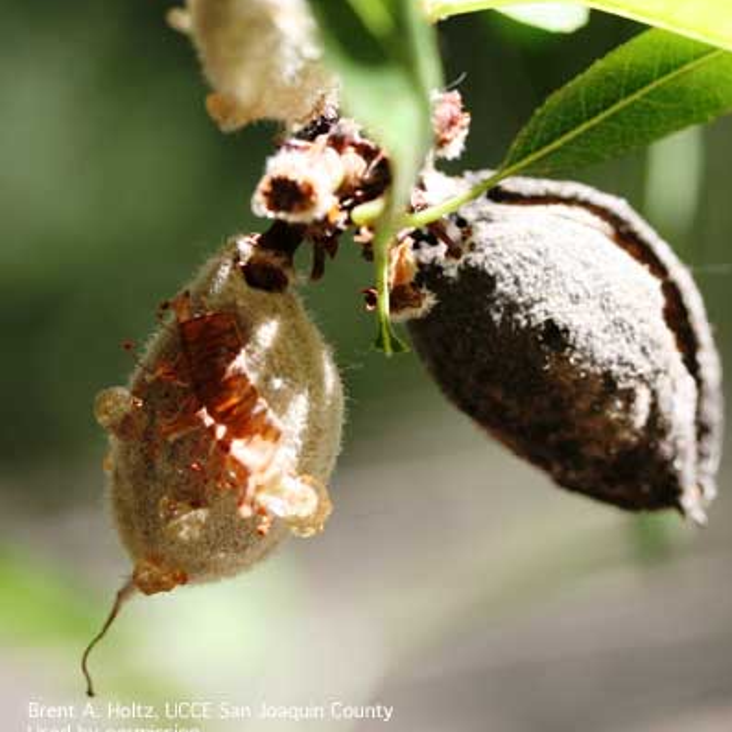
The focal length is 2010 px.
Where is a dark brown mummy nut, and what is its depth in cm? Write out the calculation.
Location: (579, 345)
Edge pixels: (450, 187), (705, 507)
Size in the image = sqrt((705 - 450)**2 + (507 - 187)**2) = 409 px
Actual size ~ 3.5 cm
Distance = focal length * actual size / size in the image = 2010 * 3.5 / 409 = 17.2 cm
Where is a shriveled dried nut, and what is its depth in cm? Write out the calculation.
Location: (224, 428)
Edge pixels: (83, 664), (257, 240)
Size in the image = sqrt((257 - 83)**2 + (664 - 240)**2) = 458 px
Actual size ~ 3.5 cm
Distance = focal length * actual size / size in the image = 2010 * 3.5 / 458 = 15.4 cm
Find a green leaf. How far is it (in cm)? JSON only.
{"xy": [373, 35], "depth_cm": 12.8}
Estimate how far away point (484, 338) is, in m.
0.168
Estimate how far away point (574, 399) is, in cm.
17.0
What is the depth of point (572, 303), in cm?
16.8
